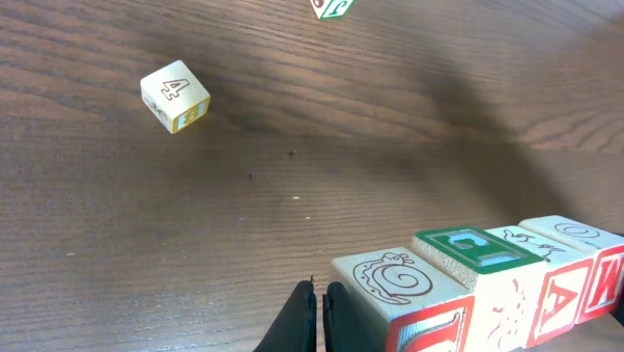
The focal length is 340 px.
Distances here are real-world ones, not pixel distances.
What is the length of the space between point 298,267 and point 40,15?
23.8 cm

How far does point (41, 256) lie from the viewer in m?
0.192

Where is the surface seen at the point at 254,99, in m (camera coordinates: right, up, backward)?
(-0.045, 0.060, -0.265)

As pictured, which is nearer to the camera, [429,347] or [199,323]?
[429,347]

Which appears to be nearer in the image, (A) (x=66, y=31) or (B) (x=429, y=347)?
(B) (x=429, y=347)

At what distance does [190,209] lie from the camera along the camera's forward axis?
0.228m

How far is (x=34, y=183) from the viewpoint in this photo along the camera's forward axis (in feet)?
0.651

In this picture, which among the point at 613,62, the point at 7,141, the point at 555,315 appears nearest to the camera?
the point at 555,315

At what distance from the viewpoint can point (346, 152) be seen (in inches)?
11.29

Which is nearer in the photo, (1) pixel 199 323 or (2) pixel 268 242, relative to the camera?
(1) pixel 199 323

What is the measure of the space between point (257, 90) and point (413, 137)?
0.152 m

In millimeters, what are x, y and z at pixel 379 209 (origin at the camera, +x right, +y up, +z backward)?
(58, -28, -286)

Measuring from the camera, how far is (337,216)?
26.9 centimetres

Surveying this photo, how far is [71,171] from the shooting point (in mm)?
207

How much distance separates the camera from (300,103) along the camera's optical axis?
0.920 ft

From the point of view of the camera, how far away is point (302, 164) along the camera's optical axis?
26.8cm

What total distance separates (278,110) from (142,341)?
0.182 meters

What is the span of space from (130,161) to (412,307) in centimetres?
20.4

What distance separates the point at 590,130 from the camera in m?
0.449

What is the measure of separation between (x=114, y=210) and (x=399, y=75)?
0.888 ft

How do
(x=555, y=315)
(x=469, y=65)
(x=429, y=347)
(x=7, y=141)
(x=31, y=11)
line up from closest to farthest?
(x=429, y=347) < (x=555, y=315) < (x=7, y=141) < (x=31, y=11) < (x=469, y=65)

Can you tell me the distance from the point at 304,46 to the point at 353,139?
0.093 m

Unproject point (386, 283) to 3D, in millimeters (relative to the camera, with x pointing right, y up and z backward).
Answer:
(20, -29, -89)
